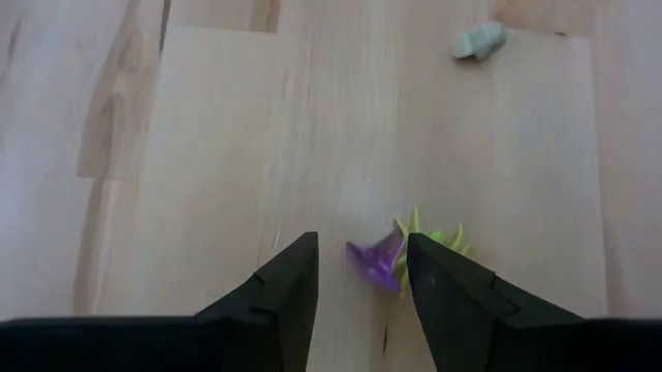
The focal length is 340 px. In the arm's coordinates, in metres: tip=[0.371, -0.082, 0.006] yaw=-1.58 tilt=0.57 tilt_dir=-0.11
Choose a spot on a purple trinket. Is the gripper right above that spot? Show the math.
Purple trinket: at (377, 261)
Going straight down, the gripper lands at: (360, 248)
Gap right in the image ≈ 0.005 m
Gap up in the image ≈ -0.004 m
Image right, in the arm's axes = (cos(yaw), sin(yaw)) = (cos(-1.58), sin(-1.58)) = (-0.009, -1.000)
Image up, in the arm's axes = (-sin(yaw), cos(yaw)) = (1.000, -0.009)
Move = gap right × image right + gap up × image up = 0.005 × (-0.009, -1.000) + (-0.004) × (1.000, -0.009) = (-0.004, -0.005) m
Goal = tip + move = (0.371, -0.082) + (-0.004, -0.005) = (0.367, -0.087) m
Distance to move = √((-0.004)² + (-0.005)²) = 0.006 m
Lined up (within 0.02 m)? 0.006 < 0.02, so yes
